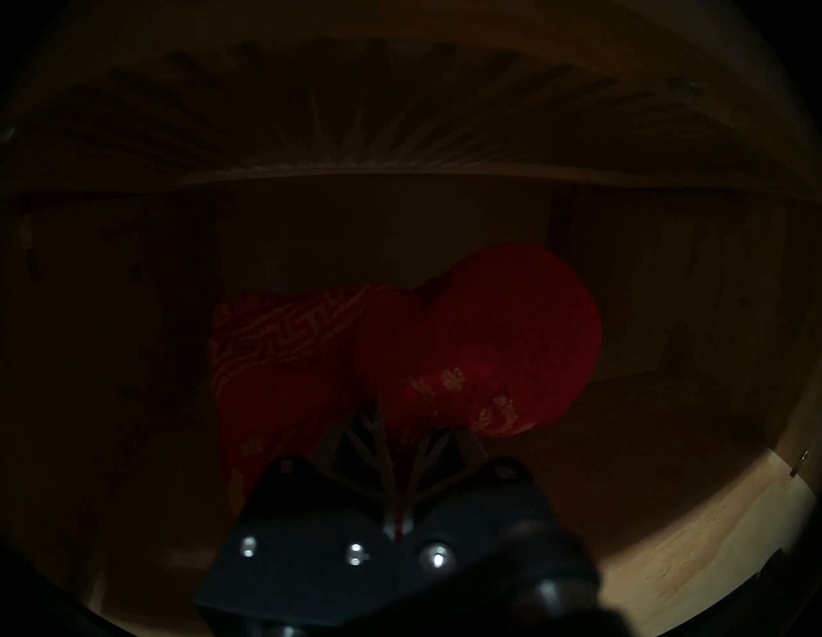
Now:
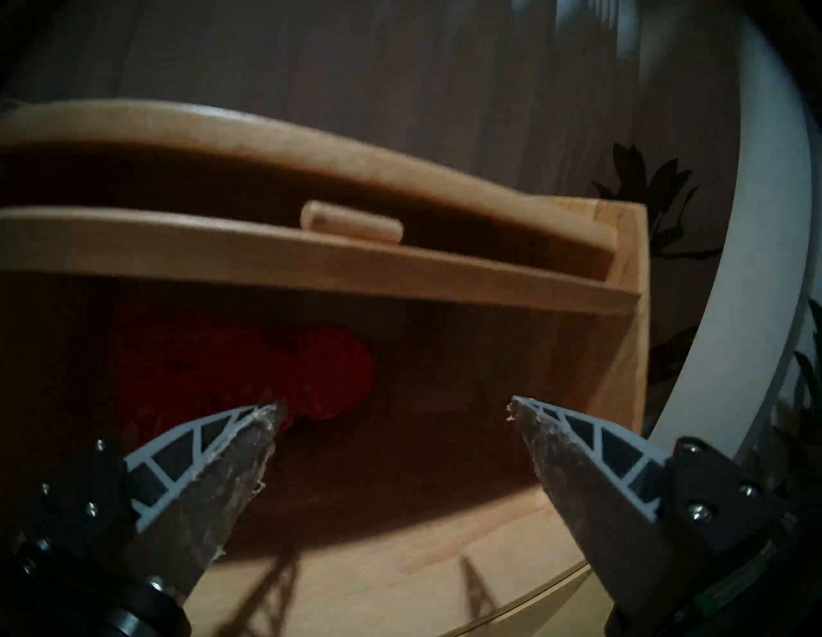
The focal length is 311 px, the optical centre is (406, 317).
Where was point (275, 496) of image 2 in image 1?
hidden
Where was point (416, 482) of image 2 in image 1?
[643, 470]
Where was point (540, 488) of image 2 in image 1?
[771, 452]
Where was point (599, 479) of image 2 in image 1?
on the gripper
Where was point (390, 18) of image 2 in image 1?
out of view
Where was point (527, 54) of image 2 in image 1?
out of view
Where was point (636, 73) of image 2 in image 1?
out of view
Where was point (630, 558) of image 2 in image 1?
on the gripper
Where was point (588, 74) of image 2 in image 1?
out of view
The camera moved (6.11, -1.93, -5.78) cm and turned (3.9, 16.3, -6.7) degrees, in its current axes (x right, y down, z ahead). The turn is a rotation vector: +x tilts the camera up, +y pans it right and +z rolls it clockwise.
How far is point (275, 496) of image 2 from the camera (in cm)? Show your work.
In image 1: hidden, so can't triangulate
Estimated depth: about 18.4 cm
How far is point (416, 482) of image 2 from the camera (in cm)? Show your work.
In image 1: (643, 470)
Lens distortion: too large to triangulate
Estimated depth: about 22.0 cm
